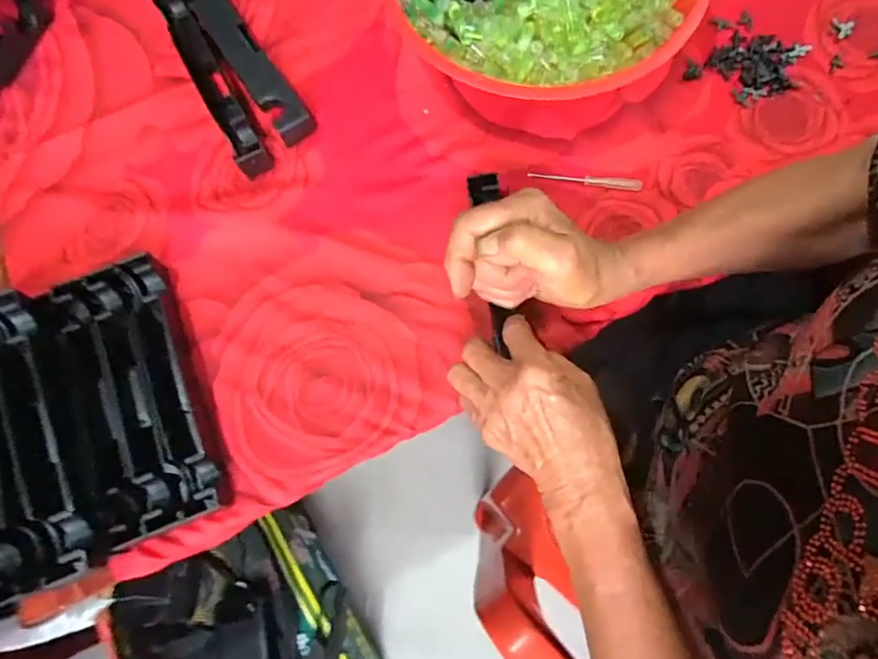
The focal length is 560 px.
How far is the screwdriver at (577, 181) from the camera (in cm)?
45.0
